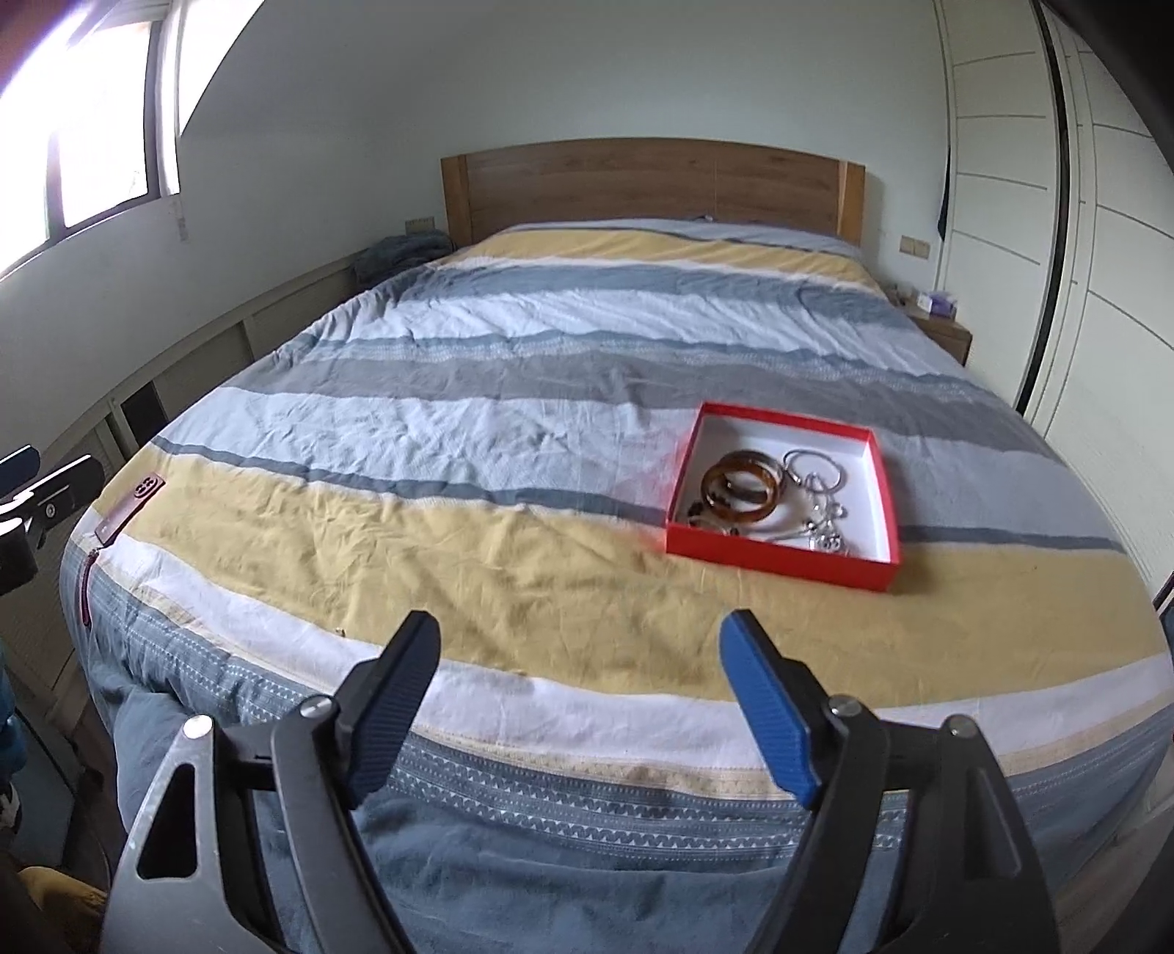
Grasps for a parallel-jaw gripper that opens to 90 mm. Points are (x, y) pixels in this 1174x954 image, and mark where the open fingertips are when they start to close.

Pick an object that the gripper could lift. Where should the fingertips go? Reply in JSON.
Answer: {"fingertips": [[693, 484], [782, 506]]}

